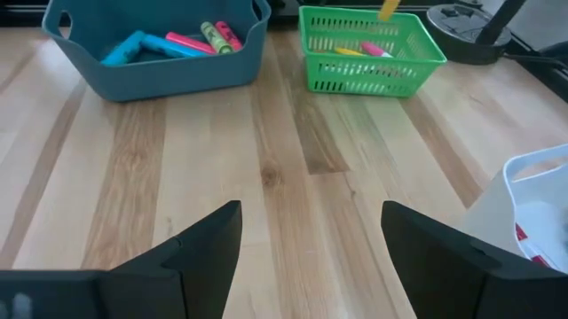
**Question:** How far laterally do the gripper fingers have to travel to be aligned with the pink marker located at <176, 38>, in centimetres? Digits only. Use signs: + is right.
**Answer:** -14.4

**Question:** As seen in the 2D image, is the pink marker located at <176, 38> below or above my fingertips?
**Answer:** above

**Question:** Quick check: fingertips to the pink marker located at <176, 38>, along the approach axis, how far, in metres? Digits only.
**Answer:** 0.284

